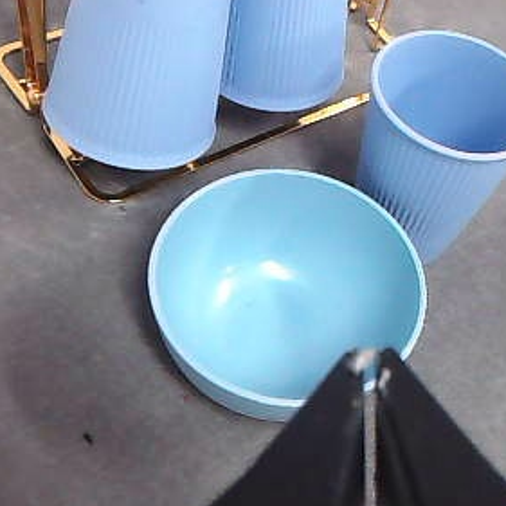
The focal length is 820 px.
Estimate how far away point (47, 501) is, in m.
0.33
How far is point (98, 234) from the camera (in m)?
0.41
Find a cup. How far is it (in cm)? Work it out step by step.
Pixel: (134, 89)
Endpoints: (68, 7), (223, 49)
Span in pixels = sqrt((223 - 68)**2 + (49 - 7)**2) = 161 px
Actual span ~ 6.8 cm
Depth = focal length * actual span / span in pixels = 820 * 6.8 / 161 = 34.6 cm
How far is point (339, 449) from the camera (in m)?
0.09
